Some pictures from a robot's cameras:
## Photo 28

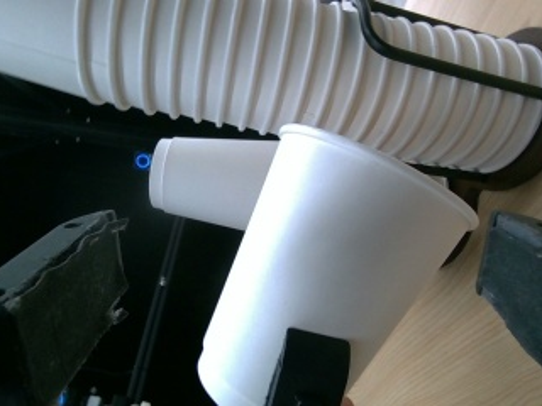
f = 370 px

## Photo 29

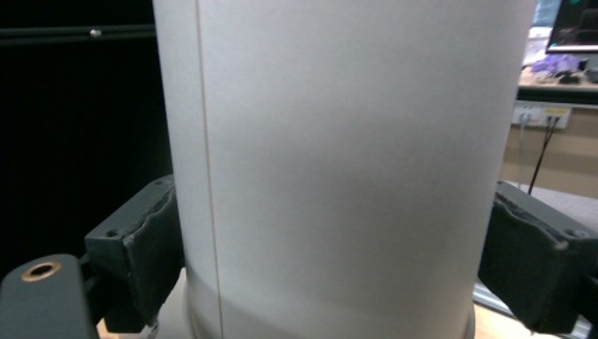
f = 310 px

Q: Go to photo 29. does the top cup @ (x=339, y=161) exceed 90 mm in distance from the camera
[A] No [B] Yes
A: [A] No
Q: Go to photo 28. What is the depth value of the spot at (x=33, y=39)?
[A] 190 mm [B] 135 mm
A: [A] 190 mm
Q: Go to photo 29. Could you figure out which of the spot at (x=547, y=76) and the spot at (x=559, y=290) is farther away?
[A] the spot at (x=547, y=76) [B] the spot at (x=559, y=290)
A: [A] the spot at (x=547, y=76)
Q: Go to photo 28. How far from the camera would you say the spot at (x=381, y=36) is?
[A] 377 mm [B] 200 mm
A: [B] 200 mm
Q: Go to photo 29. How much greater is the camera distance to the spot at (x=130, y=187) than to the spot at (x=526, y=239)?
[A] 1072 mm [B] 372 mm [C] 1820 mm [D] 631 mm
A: [A] 1072 mm
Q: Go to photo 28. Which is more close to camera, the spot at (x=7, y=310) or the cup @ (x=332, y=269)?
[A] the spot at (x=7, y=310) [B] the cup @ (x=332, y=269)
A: [A] the spot at (x=7, y=310)
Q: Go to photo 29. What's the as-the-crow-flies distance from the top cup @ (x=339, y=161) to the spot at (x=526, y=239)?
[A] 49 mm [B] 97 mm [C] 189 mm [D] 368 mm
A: [A] 49 mm
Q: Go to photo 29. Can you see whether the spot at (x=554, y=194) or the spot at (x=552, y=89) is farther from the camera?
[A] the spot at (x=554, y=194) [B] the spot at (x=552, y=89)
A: [A] the spot at (x=554, y=194)
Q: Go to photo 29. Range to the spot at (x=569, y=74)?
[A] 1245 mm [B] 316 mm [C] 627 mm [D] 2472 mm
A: [A] 1245 mm
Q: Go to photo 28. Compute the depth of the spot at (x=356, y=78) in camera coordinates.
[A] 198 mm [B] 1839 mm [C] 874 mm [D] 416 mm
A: [A] 198 mm
